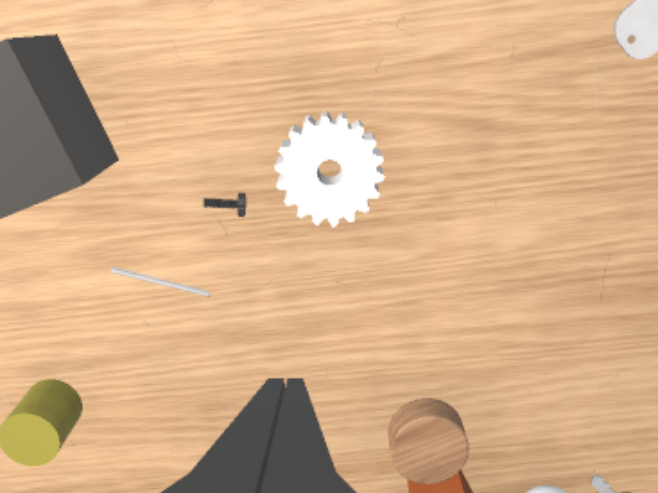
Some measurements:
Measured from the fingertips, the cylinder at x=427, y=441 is 30.8 centimetres away.
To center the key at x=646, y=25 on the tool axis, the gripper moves 14.9 centimetres to the right and 7.1 centimetres up.
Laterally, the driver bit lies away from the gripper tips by 9.3 centimetres to the left.
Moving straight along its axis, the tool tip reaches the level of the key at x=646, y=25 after 28.1 centimetres.
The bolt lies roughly 28.0 centimetres from the fingertips.
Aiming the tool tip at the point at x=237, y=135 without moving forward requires 4.8 centimetres to the left and 2.1 centimetres up.
